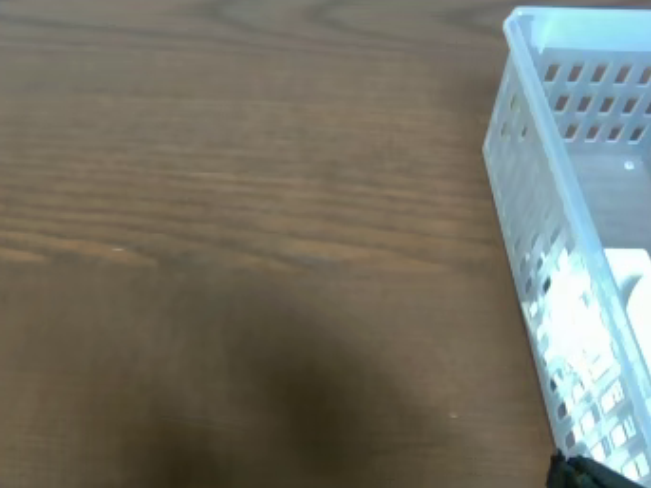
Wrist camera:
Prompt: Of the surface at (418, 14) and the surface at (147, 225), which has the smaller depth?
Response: surface at (147, 225)

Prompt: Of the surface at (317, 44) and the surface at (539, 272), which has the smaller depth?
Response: surface at (539, 272)

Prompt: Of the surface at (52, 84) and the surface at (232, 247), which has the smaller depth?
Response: surface at (232, 247)

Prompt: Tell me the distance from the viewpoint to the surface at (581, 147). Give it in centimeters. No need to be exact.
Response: 41

